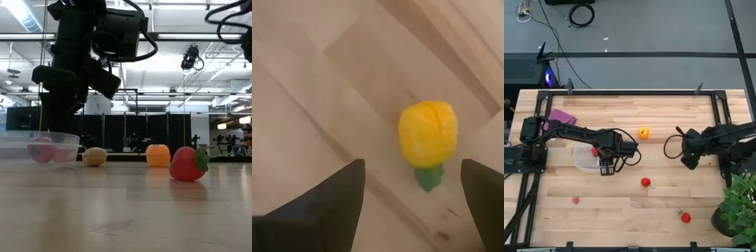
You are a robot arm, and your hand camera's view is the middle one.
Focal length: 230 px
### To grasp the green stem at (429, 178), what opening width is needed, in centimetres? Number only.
2.0

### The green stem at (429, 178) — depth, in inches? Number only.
7.6

